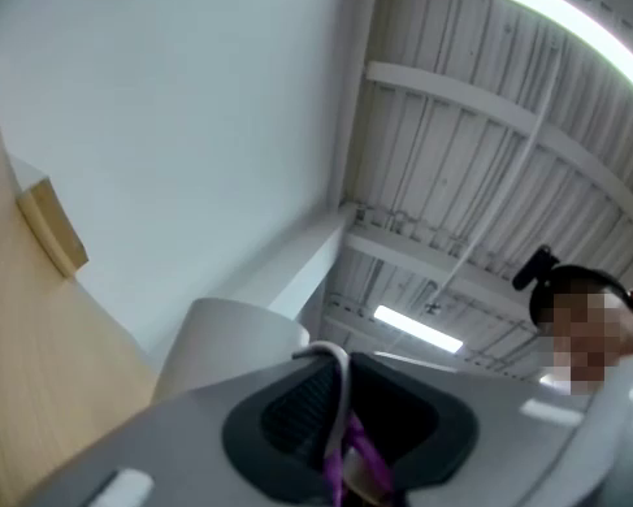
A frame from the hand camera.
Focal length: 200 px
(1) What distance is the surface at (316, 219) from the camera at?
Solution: 67.8 in.
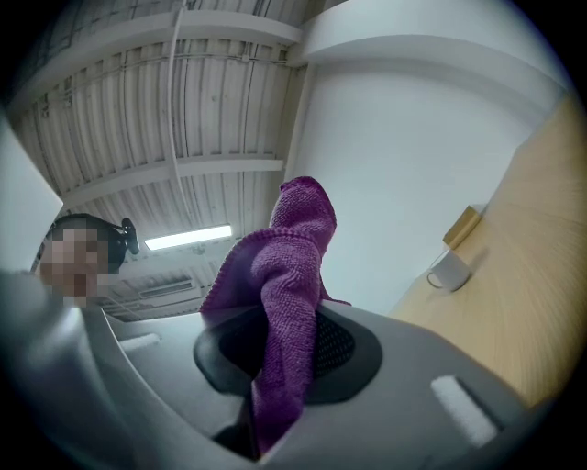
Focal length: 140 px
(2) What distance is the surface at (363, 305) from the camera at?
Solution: 45.8 in.
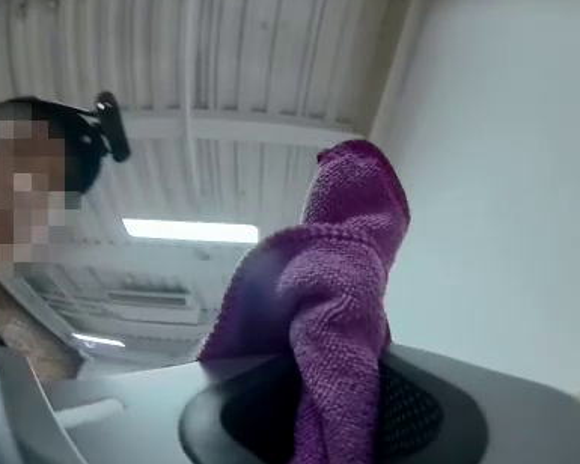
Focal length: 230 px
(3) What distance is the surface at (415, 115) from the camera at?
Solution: 42.9 in.
